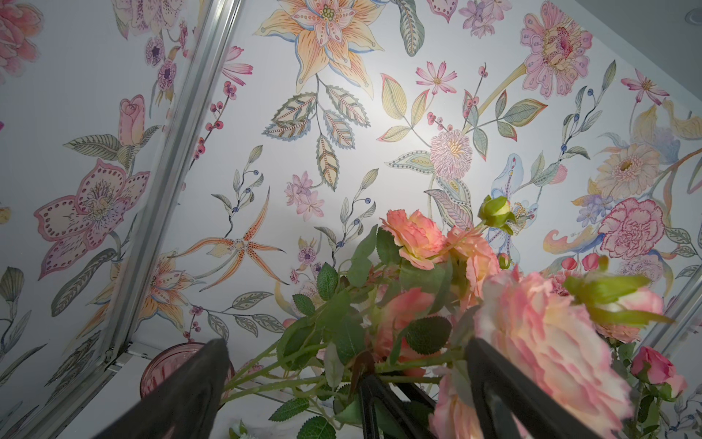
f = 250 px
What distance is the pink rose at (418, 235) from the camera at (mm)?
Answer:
223 mm
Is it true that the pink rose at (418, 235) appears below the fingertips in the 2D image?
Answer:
no
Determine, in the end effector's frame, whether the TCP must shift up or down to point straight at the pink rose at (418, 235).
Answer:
down
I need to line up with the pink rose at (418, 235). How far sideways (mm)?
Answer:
64 mm right
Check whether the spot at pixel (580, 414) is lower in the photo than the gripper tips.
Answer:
yes
